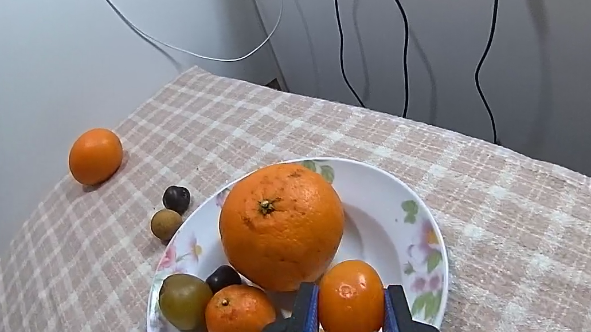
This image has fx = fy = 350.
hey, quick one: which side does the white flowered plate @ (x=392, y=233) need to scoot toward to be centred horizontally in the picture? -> Left.
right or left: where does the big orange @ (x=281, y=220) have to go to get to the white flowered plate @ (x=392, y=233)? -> Right.
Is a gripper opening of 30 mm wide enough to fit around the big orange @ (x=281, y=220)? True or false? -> False.
